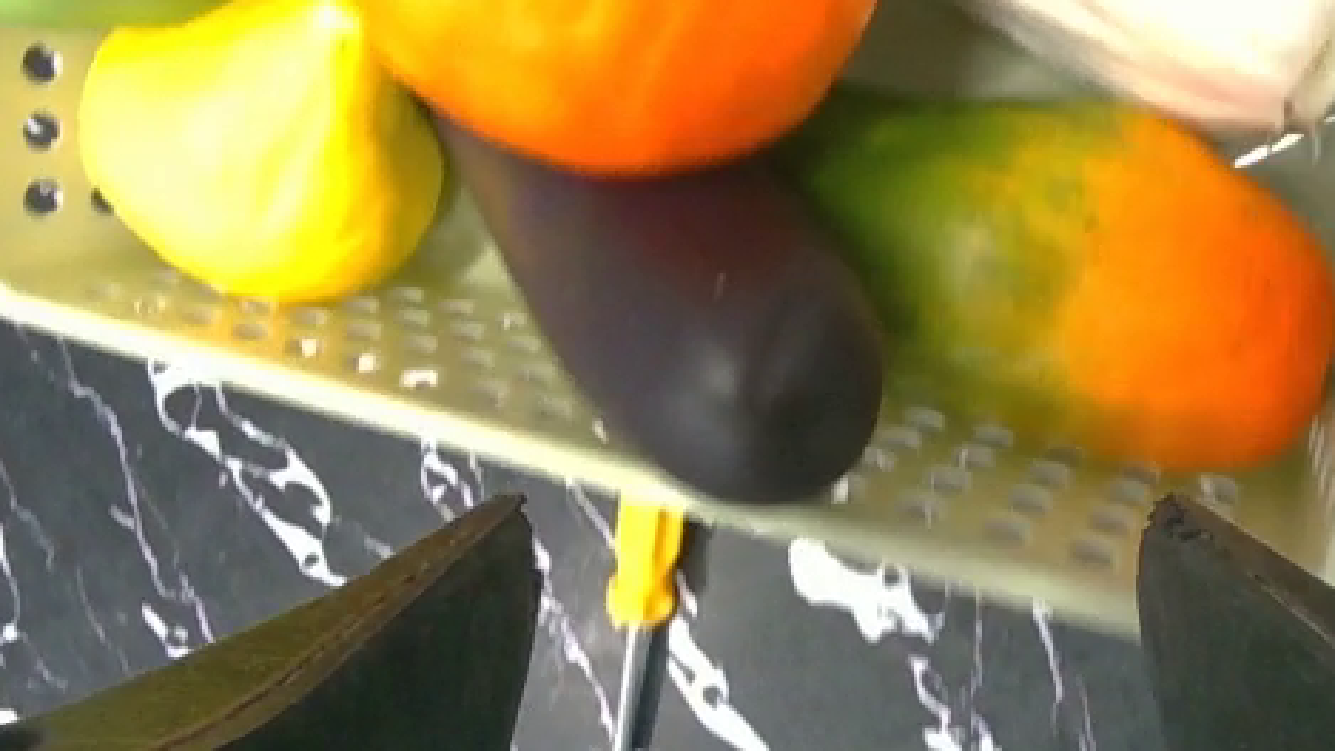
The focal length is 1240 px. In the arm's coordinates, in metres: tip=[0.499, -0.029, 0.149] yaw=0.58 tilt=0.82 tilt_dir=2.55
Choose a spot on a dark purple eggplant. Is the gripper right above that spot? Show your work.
Dark purple eggplant: pixel (710, 325)
Spot straight below the gripper: (996, 416)
Gap right in the image ≈ -0.031 m
Gap up in the image ≈ 0.020 m
Image right, in the arm's axes = (cos(yaw), sin(yaw)) = (cos(0.58), sin(0.58)) = (0.836, 0.548)
Image up, in the arm's axes = (-sin(yaw), cos(yaw)) = (-0.548, 0.836)
Move = gap right × image right + gap up × image up = -0.031 × (0.836, 0.548) + 0.020 × (-0.548, 0.836) = (-0.037, 0.000) m
Target = tip + move = (0.499, -0.029) + (-0.037, 0.000) = (0.462, -0.029) m
Length of the move = √((-0.037)² + 0.000²) = 0.037 m
Lined up (within 0.02 m)? 0.037 ≥ 0.02, so no
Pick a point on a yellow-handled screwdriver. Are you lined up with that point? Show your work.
Yellow-handled screwdriver: pixel (641, 610)
Spot straight below the gripper: (996, 416)
Gap right in the image ≈ -0.100 m
Gap up in the image ≈ -0.061 m
Image right, in the arm's axes = (cos(yaw), sin(yaw)) = (cos(0.58), sin(0.58)) = (0.836, 0.548)
Image up, in the arm's axes = (-sin(yaw), cos(yaw)) = (-0.548, 0.836)
Move = gap right × image right + gap up × image up = -0.100 × (0.836, 0.548) + (-0.061) × (-0.548, 0.836) = (-0.050, -0.106) m
Target = tip + move = (0.499, -0.029) + (-0.050, -0.106) = (0.449, -0.135) m
Length of the move = √((-0.050)² + (-0.106)²) = 0.117 m
Lined up (within 0.02 m)? 0.117 ≥ 0.02, so no
